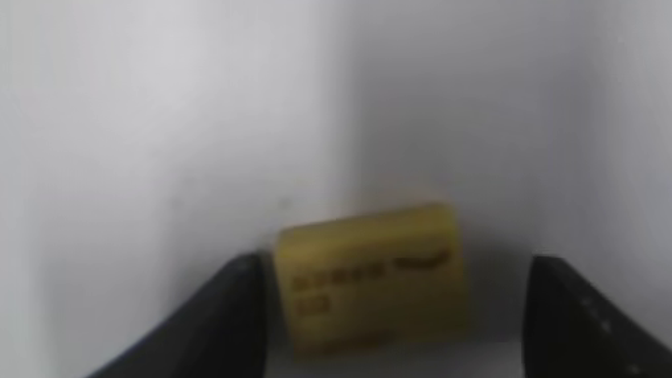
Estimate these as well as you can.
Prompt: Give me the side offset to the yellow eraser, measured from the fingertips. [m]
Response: left 0.004 m

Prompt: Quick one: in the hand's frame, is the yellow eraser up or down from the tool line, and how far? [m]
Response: up 0.006 m

